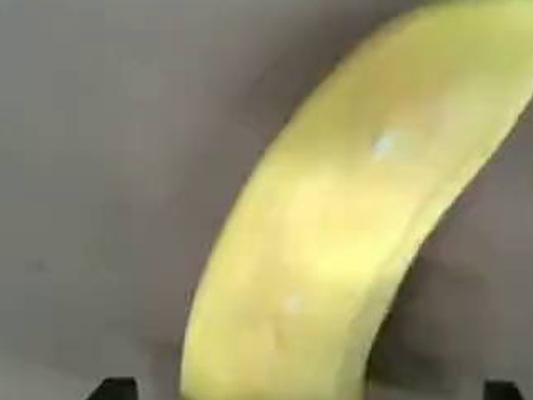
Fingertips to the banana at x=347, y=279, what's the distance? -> Around 4.6 cm.
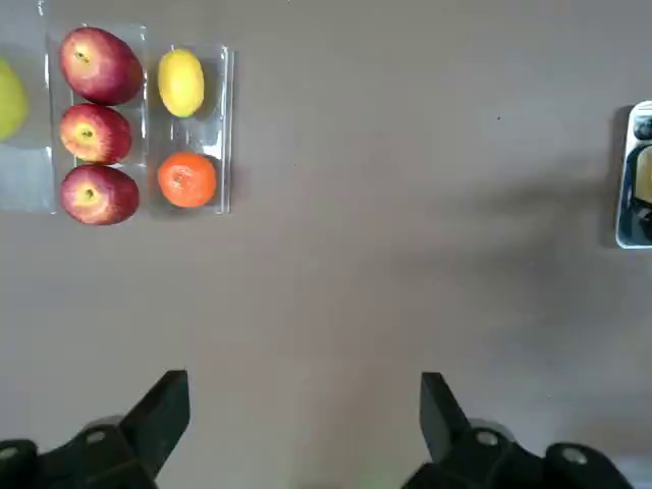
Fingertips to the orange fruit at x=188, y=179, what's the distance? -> Around 41.6 cm.
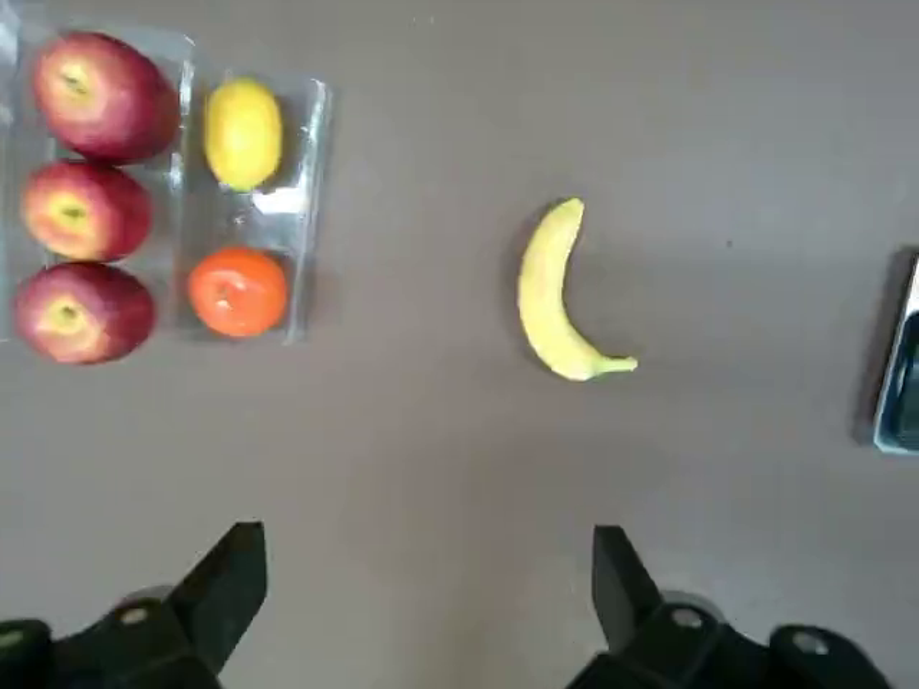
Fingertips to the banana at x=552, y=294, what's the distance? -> Around 36.0 cm.
